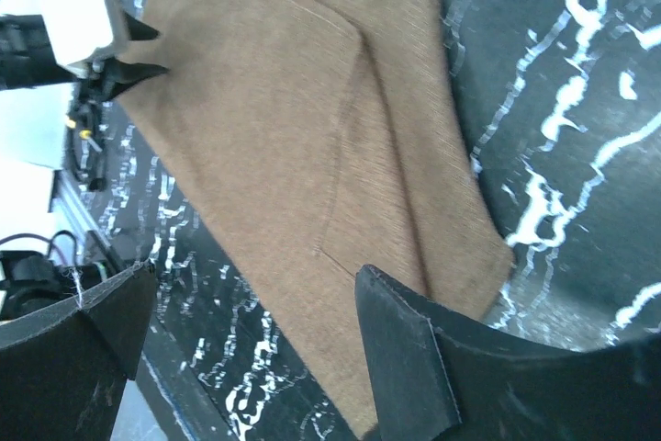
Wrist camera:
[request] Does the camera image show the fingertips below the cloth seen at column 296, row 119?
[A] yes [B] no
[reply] A
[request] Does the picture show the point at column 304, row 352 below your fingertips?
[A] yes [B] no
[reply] A
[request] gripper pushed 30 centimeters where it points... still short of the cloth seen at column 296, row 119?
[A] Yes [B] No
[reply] B
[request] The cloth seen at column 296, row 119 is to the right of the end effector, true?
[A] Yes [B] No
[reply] A
